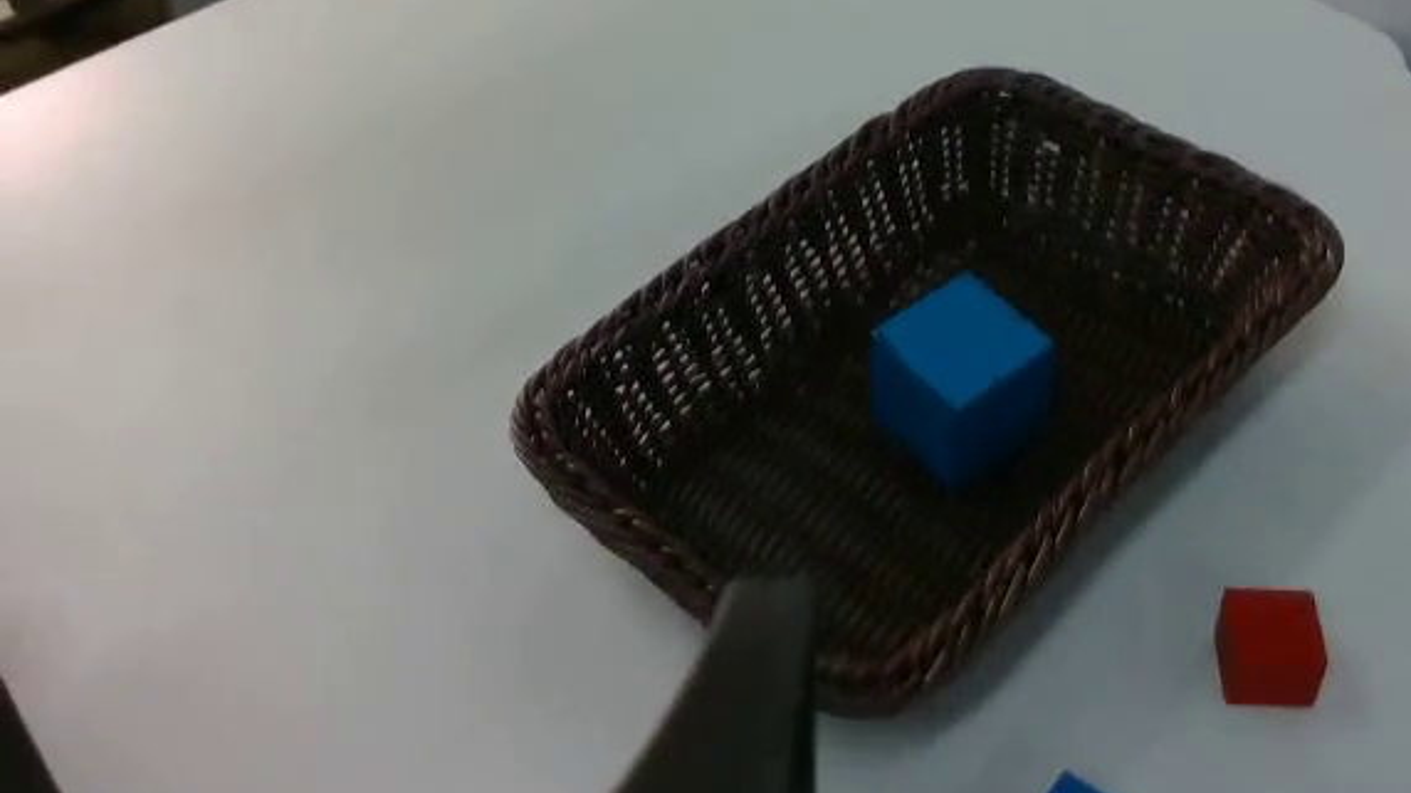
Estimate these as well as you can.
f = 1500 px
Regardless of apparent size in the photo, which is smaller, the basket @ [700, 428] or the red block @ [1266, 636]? the red block
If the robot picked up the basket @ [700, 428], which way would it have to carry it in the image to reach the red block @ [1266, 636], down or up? down
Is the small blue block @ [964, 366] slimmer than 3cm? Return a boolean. false
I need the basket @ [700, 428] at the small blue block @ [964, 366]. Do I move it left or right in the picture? right
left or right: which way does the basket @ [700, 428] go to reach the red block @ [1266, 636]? right
